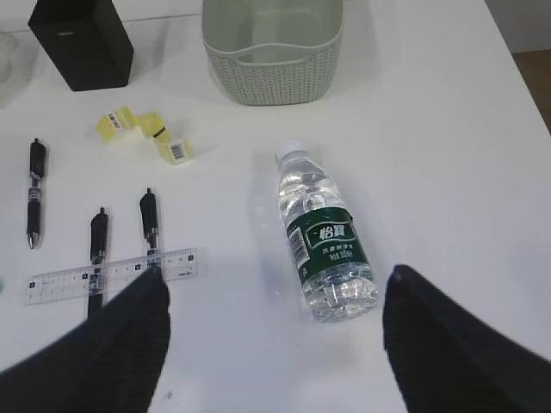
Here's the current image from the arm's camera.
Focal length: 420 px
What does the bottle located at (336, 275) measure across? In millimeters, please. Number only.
56
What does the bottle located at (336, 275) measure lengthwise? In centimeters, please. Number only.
17.5
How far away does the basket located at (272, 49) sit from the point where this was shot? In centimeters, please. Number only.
42.3
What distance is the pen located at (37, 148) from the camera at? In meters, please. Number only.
0.490
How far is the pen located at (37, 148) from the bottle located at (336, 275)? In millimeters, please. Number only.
377
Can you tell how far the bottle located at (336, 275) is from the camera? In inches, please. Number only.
13.0
